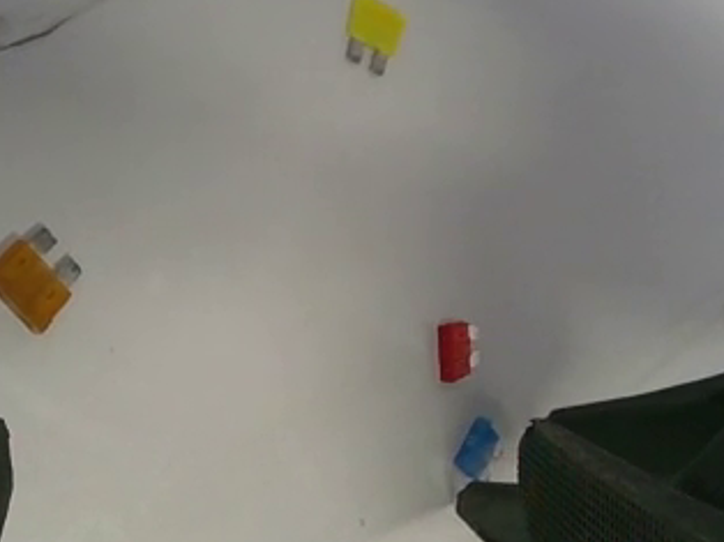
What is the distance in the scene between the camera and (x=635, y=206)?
1.240ft

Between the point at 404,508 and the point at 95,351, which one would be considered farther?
the point at 404,508

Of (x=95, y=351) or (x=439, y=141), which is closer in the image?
(x=95, y=351)

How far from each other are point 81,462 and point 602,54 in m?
0.25

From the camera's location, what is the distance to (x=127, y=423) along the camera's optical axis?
218 mm

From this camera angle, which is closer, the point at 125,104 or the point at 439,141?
the point at 125,104

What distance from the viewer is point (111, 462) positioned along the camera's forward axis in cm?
21.5

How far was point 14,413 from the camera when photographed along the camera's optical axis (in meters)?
0.20

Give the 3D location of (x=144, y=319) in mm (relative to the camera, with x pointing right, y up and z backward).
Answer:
(-54, -12, -221)

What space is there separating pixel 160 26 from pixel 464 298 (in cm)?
13.7

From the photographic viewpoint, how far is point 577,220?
0.35m

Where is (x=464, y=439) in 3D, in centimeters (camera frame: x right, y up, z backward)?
(3.4, -5.7, -30.8)

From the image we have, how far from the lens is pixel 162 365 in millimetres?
225

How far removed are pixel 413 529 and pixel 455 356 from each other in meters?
0.06

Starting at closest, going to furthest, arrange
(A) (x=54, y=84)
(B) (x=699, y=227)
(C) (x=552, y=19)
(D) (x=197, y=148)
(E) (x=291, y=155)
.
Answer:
(A) (x=54, y=84)
(D) (x=197, y=148)
(E) (x=291, y=155)
(C) (x=552, y=19)
(B) (x=699, y=227)

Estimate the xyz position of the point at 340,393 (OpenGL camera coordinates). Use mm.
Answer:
(-7, -36, -267)

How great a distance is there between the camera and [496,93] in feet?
1.03

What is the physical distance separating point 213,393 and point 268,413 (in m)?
0.02

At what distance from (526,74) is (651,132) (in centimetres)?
8.5

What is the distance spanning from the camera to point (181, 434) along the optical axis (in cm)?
22.9

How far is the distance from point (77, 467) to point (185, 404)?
0.109 ft

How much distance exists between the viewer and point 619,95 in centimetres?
36.6

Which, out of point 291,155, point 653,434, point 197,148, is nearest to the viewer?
point 197,148
